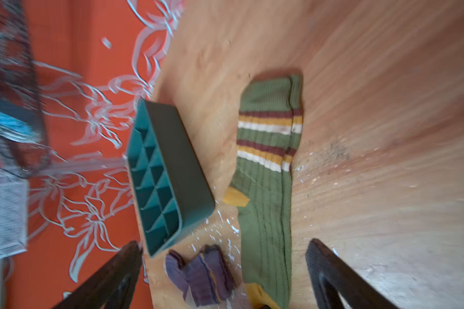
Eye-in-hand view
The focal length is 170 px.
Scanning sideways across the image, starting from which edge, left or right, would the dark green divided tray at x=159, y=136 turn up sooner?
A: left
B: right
A
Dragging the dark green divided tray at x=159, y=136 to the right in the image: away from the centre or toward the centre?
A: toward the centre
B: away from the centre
A
